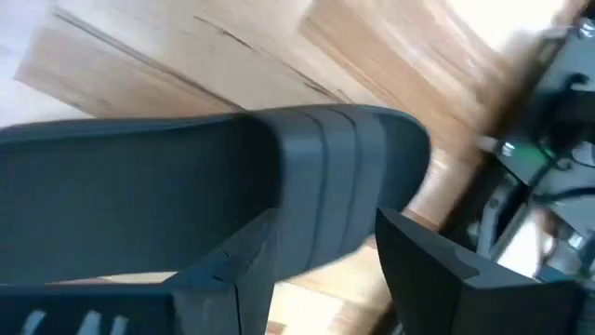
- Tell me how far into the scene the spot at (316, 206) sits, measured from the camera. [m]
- The depth is 0.157m.
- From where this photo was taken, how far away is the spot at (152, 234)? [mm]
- Around 177mm.
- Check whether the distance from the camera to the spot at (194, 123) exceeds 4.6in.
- yes
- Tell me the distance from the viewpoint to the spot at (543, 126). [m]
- The camera is 0.244m from the spot at (543, 126).
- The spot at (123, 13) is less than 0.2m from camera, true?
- yes
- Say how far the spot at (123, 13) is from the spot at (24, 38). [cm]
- About 4.4cm.
